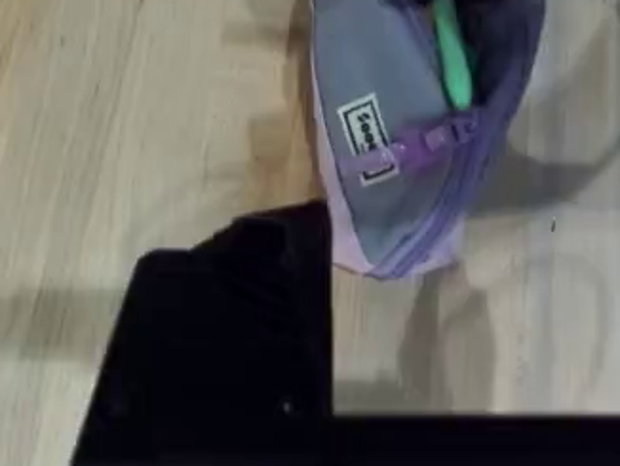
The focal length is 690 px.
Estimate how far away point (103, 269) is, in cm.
33.4
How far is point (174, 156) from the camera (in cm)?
35.5
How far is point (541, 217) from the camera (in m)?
0.390
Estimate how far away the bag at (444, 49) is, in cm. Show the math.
Real size ≈ 10.6 cm
Endpoints: (312, 52), (536, 47)
Apparent size = √((536 − 312)² + (52 − 47)²) = 224 px
Depth = focal length × real size ÷ apparent size = 690 × 10.6 ÷ 224 = 32.7 cm
